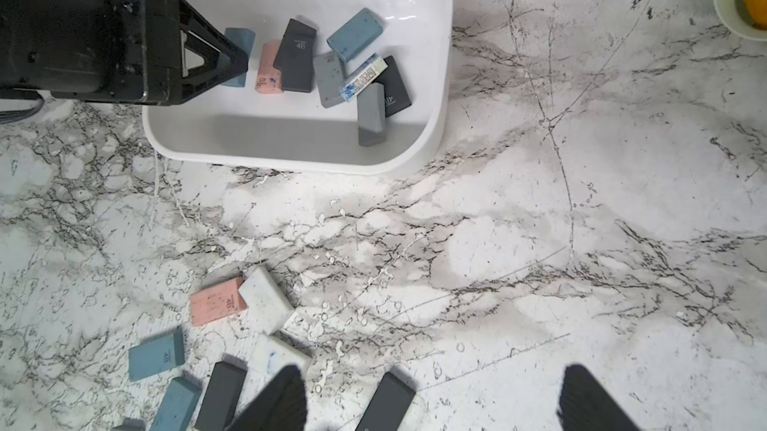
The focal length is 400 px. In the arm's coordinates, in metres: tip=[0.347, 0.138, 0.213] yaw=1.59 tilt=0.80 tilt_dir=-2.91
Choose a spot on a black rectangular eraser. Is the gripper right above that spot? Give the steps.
Black rectangular eraser: pixel (392, 398)
Spot straight below the gripper: (497, 337)
Gap right in the image ≈ -0.075 m
Gap up in the image ≈ -0.039 m
Image right, in the arm's axes = (cos(yaw), sin(yaw)) = (cos(1.59), sin(1.59)) = (-0.019, 1.000)
Image up, in the arm's axes = (-sin(yaw), cos(yaw)) = (-1.000, -0.019)
Move = gap right × image right + gap up × image up = -0.075 × (-0.019, 1.000) + (-0.039) × (-1.000, -0.019) = (0.040, -0.074) m
Goal = tip + move = (0.347, 0.138) + (0.040, -0.074) = (0.387, 0.064) m
Length of the move = √(0.040² + (-0.074)²) = 0.084 m
Lined up (within 0.02 m)? 0.084 ≥ 0.02, so no
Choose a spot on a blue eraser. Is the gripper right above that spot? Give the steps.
Blue eraser: pixel (177, 408)
Spot straight below the gripper: (497, 337)
Gap right in the image ≈ -0.249 m
Gap up in the image ≈ -0.053 m
Image right, in the arm's axes = (cos(yaw), sin(yaw)) = (cos(1.59), sin(1.59)) = (-0.019, 1.000)
Image up, in the arm's axes = (-sin(yaw), cos(yaw)) = (-1.000, -0.019)
Move = gap right × image right + gap up × image up = -0.249 × (-0.019, 1.000) + (-0.053) × (-1.000, -0.019) = (0.058, -0.248) m
Goal = tip + move = (0.347, 0.138) + (0.058, -0.248) = (0.405, -0.110) m
Length of the move = √(0.058² + (-0.248)²) = 0.255 m
Lined up (within 0.02 m)? 0.255 ≥ 0.02, so no
